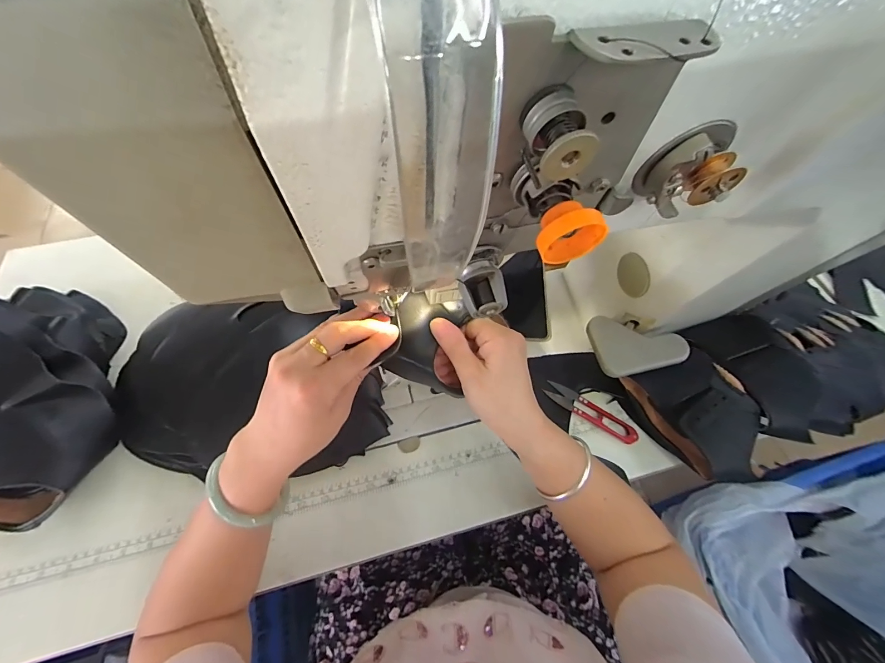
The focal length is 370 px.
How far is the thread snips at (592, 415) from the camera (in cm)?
46.4
